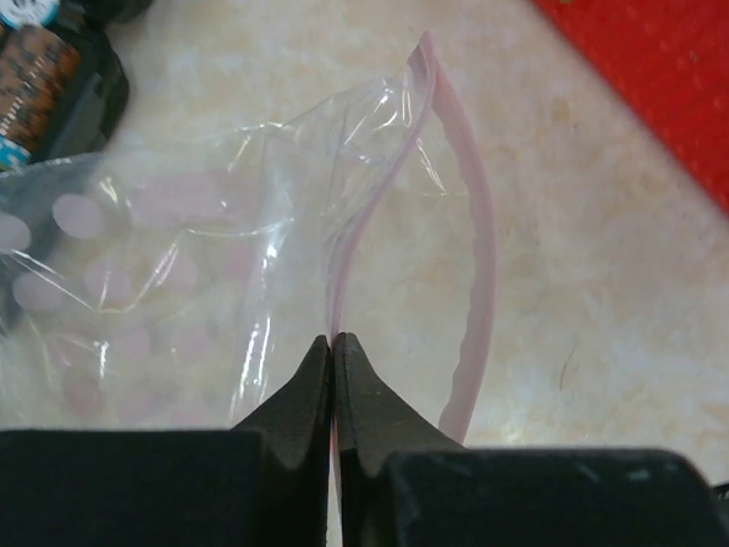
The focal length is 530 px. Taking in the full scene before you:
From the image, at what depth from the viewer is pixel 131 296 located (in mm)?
331

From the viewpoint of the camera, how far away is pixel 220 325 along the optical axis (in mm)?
337

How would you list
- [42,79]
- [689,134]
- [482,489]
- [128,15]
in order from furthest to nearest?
[689,134]
[128,15]
[42,79]
[482,489]

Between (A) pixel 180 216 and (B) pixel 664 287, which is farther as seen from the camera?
(B) pixel 664 287

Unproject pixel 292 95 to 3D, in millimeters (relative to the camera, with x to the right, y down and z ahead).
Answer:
(-52, -127, 375)

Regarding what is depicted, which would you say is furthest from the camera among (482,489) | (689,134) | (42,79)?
(689,134)

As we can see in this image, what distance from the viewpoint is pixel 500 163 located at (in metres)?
0.382

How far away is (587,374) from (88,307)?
1.082 feet

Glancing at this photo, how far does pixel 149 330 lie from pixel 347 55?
23.8cm

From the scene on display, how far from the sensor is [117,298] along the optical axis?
32.9 cm

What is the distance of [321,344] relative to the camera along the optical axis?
13.3cm

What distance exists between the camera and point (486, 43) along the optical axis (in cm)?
39.9

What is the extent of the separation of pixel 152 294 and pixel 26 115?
12.6 cm

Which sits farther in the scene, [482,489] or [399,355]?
[399,355]

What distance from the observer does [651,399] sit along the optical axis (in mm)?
361

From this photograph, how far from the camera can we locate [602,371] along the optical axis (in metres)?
0.361

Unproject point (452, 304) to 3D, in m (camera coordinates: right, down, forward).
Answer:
(0.058, 0.021, 0.359)

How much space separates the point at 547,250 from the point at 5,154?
0.344 meters

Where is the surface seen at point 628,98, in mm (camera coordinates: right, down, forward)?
(188, -125, 385)

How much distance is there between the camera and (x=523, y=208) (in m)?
0.378

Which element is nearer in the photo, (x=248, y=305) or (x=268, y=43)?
(x=248, y=305)

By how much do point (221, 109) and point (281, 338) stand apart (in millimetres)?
167

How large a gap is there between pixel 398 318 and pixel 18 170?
0.245 meters
